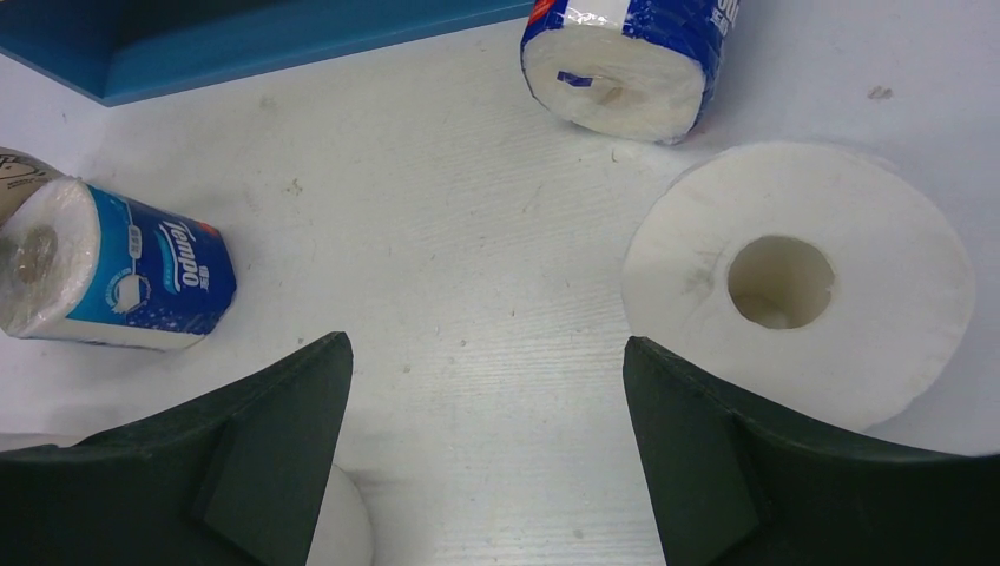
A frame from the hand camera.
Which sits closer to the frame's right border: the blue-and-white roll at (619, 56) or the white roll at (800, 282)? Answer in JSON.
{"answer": "the white roll"}
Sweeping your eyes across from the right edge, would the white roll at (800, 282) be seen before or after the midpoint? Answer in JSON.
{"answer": "before"}
